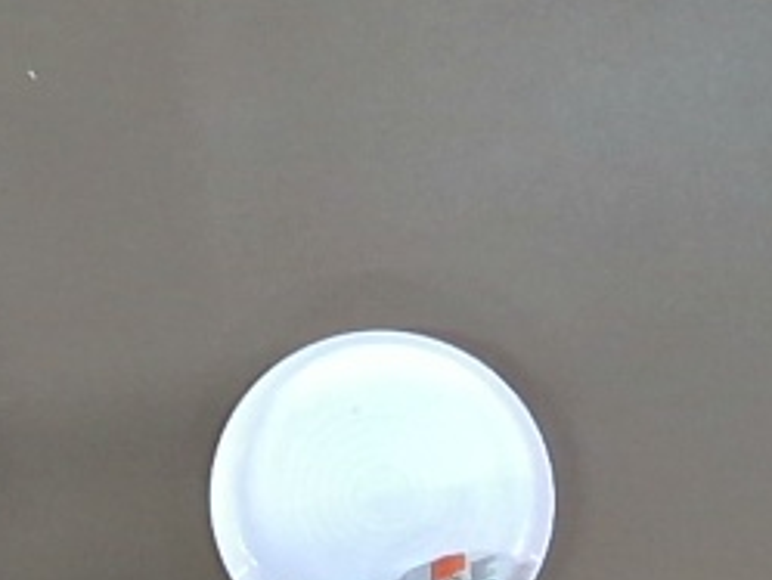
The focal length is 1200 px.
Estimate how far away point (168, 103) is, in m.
0.631
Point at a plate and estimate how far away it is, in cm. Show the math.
Location: (376, 466)
Endpoints: (209, 500), (553, 500)
Span in pixels = 553 − 209 = 344 px
True span ≈ 18.5 cm
Depth = focal length × true span ÷ span in pixels = 1200 × 18.5 ÷ 344 = 64.5 cm
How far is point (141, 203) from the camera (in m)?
0.640
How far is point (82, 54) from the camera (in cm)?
62.9
